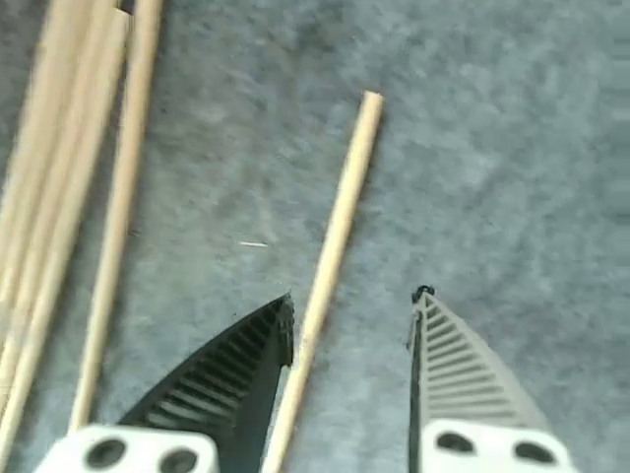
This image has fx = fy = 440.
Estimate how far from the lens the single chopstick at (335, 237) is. Around 13.9 cm
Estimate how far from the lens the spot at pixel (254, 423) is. Around 9.4 cm
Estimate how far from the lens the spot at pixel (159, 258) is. Around 15.1 cm
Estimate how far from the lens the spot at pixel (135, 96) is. Around 13.3 cm
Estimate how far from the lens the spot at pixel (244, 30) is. Around 12.6 cm
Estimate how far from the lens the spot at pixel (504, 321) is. Around 14.0 cm
